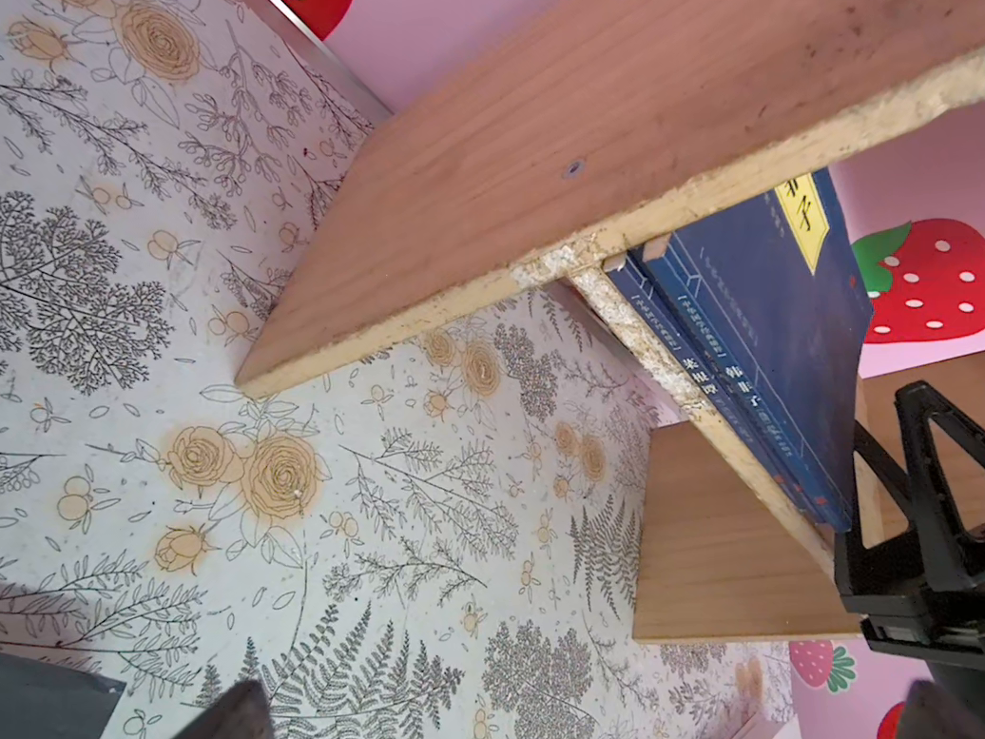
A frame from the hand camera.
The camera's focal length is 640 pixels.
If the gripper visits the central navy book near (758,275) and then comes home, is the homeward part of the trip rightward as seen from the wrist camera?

no

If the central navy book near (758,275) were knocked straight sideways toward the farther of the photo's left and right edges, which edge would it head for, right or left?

left

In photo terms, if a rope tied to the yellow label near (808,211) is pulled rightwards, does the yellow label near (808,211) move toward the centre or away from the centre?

away from the centre

